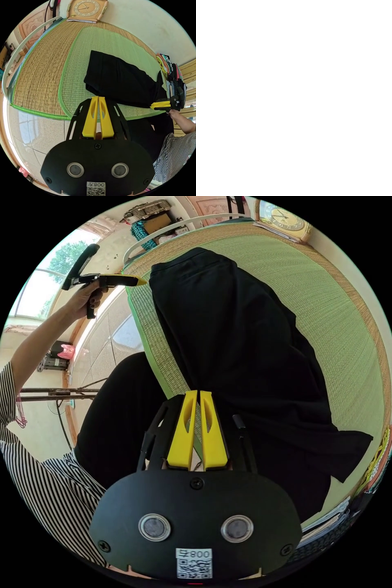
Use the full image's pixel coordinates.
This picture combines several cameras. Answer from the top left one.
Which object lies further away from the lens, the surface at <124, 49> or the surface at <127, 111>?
surface at <124, 49>
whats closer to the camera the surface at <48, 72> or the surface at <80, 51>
surface at <48, 72>
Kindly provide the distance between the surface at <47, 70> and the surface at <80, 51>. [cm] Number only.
19.0
